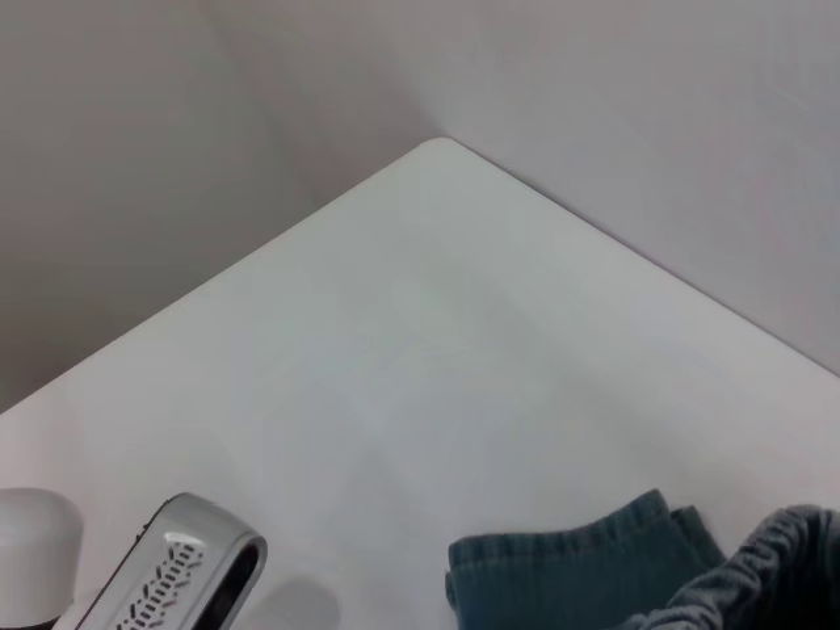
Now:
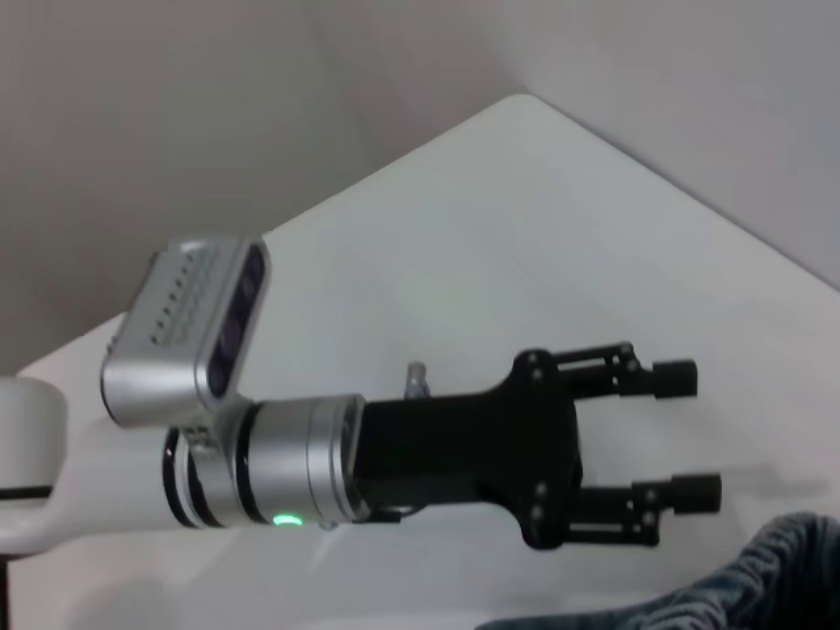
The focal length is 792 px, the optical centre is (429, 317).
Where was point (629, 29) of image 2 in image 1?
[519, 87]
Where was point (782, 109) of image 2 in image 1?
[644, 152]
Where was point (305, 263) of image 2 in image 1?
[251, 306]
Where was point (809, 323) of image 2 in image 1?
[687, 327]
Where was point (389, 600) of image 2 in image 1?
[349, 598]
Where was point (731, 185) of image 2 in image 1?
[616, 214]
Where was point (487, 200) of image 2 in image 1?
[413, 237]
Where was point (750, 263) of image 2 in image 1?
[637, 279]
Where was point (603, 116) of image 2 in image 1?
[507, 157]
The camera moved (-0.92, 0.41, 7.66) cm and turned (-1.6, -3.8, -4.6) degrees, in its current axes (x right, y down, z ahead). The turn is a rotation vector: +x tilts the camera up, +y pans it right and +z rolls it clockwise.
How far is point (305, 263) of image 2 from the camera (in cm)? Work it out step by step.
In image 1: (251, 306)
Lens distortion: small
Corrected for the turn = (251, 306) rotated by (1.6, 3.8, 4.6) degrees = (308, 272)
Disparity in y = 272 - 263 = 9 px, too small to triangulate
Estimated depth ≈ 71.8 cm
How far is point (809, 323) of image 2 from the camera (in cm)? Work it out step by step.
In image 1: (687, 327)
Lens distortion: small
Corrected for the turn = (687, 327) rotated by (1.6, 3.8, 4.6) degrees = (746, 328)
Disparity in x = 746 - 809 = -63 px
Pixels from centre = 746 - 429 = 317 px
Depth = (focal length * move right - pixels from centre * move ahead) / disparity = (792 * (-0.92) - 317 * 7.66) / (-63) = (-728.64 - 2428.22) / (-63) = -3156.86 / (-63) = 50.1 cm
